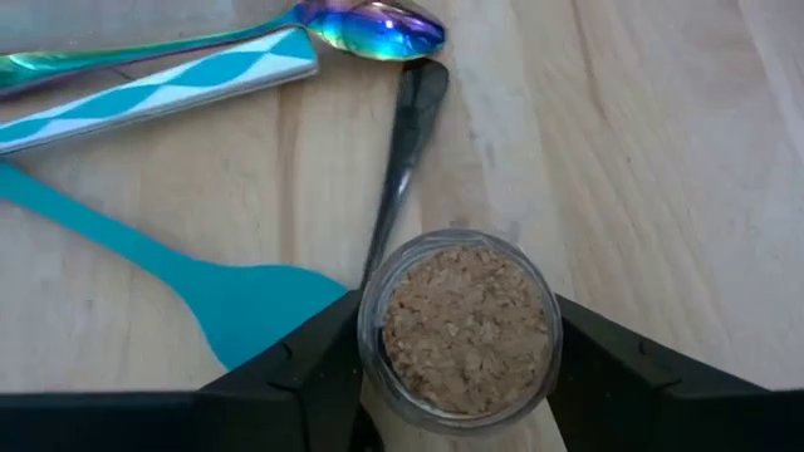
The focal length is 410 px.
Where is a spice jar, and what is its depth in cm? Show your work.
Location: (459, 319)
Endpoints: (358, 331), (560, 331)
Apparent size = 560 − 358 = 202 px
Real size ≈ 3.8 cm
Depth = focal length × real size ÷ apparent size = 410 × 3.8 ÷ 202 = 7.7 cm
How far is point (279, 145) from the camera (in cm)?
14.1
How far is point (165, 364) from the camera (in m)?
0.120
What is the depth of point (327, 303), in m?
0.115
